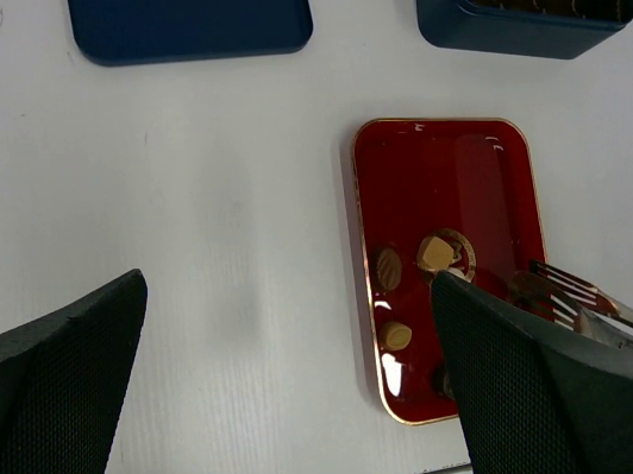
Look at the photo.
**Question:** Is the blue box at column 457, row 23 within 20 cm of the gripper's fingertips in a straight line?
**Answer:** no

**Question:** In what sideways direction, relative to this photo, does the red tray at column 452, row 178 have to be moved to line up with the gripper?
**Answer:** left

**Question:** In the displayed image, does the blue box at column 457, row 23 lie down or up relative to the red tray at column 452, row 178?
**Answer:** up

